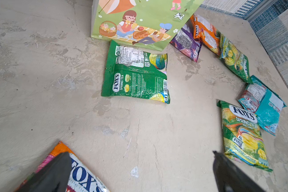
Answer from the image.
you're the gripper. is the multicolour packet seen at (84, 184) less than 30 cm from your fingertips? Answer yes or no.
Yes.
